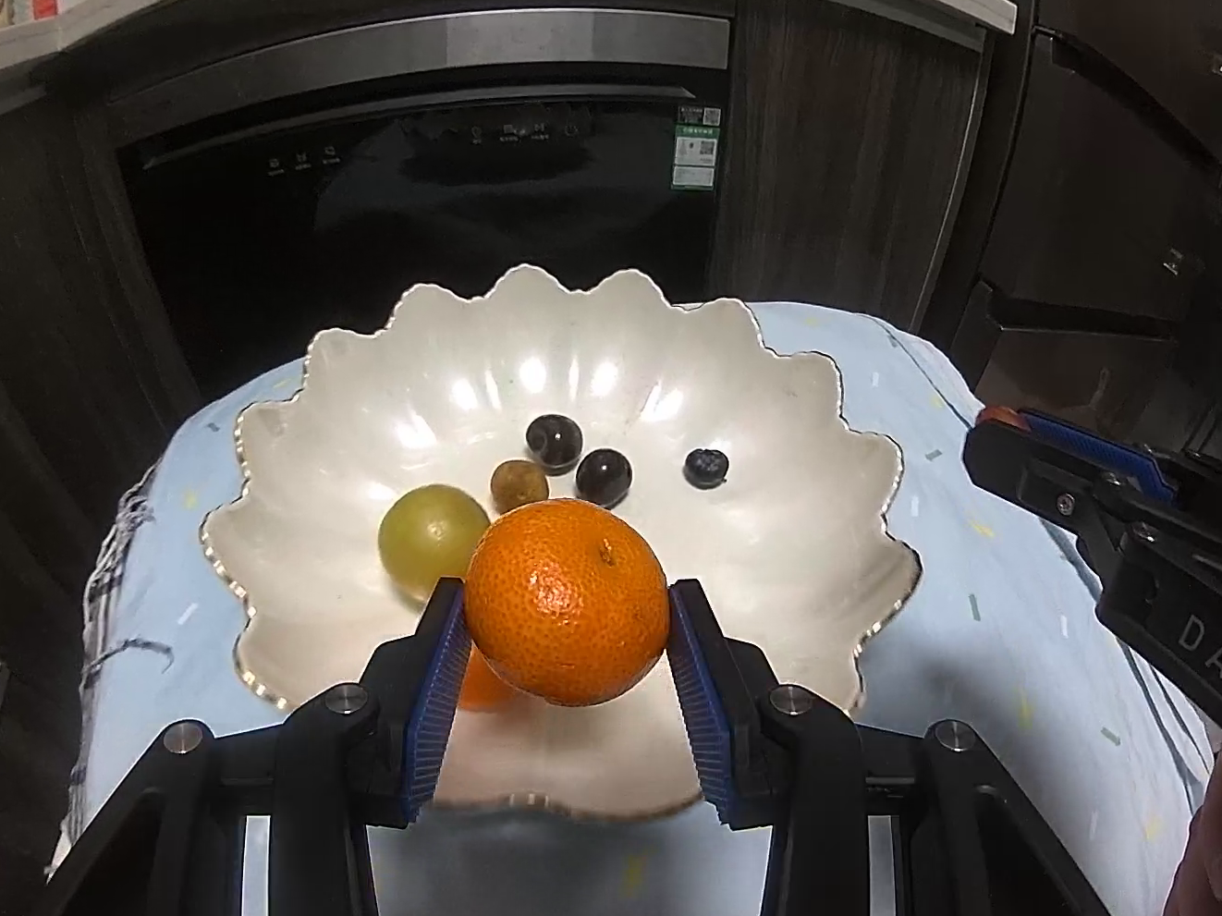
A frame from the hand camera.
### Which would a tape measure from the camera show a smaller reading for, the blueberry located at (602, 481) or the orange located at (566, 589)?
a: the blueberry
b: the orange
b: the orange

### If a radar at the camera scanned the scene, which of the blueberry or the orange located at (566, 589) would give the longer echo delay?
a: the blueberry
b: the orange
a: the blueberry

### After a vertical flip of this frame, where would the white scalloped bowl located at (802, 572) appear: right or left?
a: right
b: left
a: right

